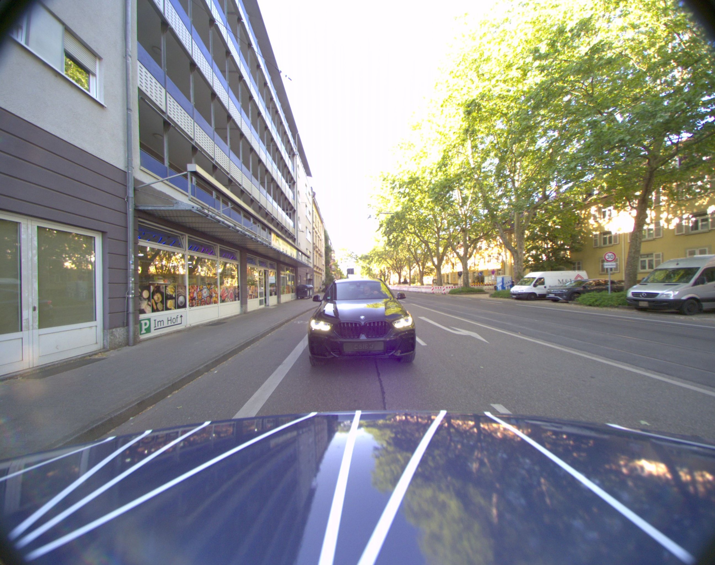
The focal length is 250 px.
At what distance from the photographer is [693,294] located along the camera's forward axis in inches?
426

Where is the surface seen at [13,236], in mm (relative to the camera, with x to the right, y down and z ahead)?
(-5270, -752, 3835)

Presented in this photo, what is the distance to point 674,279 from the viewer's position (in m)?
12.3

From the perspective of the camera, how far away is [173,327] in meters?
7.29

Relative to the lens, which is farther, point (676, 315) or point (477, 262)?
point (477, 262)

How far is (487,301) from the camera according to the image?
20953mm

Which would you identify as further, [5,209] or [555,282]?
[555,282]

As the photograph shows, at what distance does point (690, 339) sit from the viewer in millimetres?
6626

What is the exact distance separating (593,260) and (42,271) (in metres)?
40.4

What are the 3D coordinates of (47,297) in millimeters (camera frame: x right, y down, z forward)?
(-5312, 213, 4277)

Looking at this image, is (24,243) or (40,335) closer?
(24,243)

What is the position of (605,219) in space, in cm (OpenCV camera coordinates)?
(2666, -706, 2711)

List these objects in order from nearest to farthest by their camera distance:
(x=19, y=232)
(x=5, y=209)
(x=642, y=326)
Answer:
(x=5, y=209), (x=19, y=232), (x=642, y=326)

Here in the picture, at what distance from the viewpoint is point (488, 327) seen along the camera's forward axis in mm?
8892

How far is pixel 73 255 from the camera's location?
4735 millimetres

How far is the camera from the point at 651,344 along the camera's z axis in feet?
20.2

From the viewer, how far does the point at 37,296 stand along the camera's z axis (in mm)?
4151

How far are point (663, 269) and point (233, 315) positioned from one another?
20.5 metres

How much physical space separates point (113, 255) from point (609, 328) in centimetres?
1403

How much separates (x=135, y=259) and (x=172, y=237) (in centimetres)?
204

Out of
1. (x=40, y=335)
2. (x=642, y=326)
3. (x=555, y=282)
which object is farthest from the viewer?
(x=555, y=282)

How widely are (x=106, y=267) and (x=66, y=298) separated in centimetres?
86

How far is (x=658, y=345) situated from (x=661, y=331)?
8.21ft
